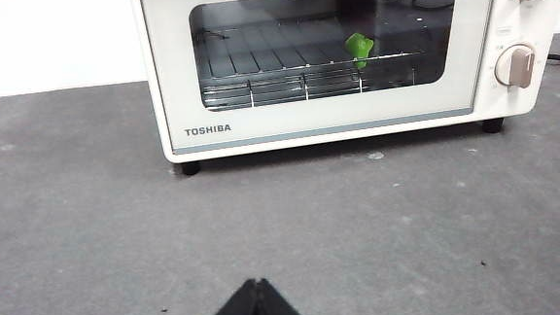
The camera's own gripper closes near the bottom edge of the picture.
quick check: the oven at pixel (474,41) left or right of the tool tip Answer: right
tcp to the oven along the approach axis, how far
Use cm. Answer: roughly 31.2 cm
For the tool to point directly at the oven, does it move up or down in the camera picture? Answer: up
